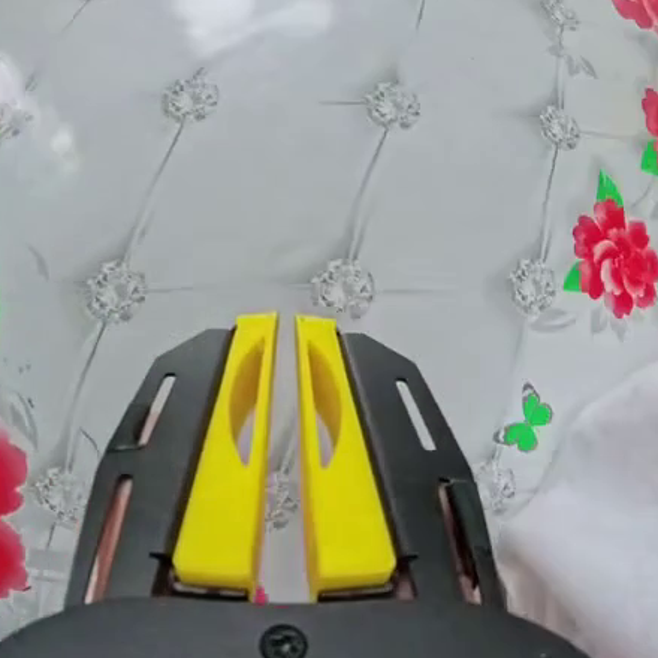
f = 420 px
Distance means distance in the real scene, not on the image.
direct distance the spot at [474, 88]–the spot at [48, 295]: 12.1 in.
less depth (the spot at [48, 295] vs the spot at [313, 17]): The spot at [48, 295].
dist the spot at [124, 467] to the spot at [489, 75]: 12.5 in.
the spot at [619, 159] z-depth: 10.7 in.
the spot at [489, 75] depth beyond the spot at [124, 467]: 7.3 in.
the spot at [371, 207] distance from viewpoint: 9.4 in.
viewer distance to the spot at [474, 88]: 10.0 in.
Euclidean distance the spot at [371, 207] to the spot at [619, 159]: 8.5 in.
